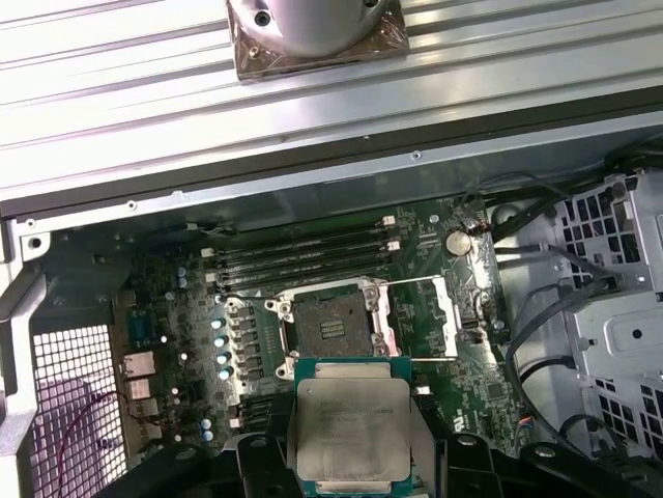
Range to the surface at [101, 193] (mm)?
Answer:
195
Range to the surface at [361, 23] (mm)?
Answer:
348
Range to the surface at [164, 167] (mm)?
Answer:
370
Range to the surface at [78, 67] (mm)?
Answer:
376
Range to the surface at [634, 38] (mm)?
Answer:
358
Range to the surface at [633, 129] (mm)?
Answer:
194
